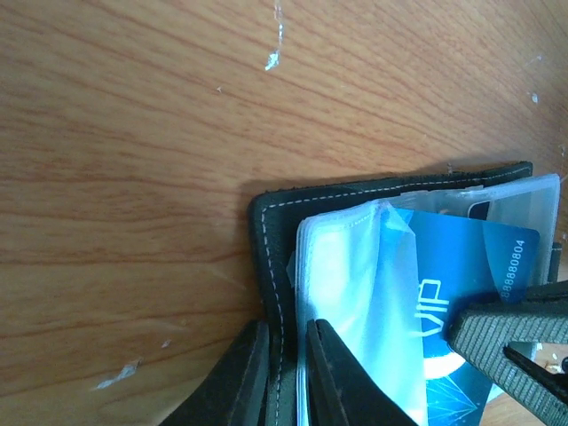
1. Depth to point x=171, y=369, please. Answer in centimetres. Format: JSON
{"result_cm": 8.4}
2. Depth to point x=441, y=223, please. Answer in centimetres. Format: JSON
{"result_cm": 10.9}
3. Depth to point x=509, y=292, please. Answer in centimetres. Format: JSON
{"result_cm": 11.8}
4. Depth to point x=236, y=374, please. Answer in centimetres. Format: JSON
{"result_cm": 6.4}
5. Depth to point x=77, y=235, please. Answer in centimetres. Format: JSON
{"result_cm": 6.9}
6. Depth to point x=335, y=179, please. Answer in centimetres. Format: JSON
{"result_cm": 10.4}
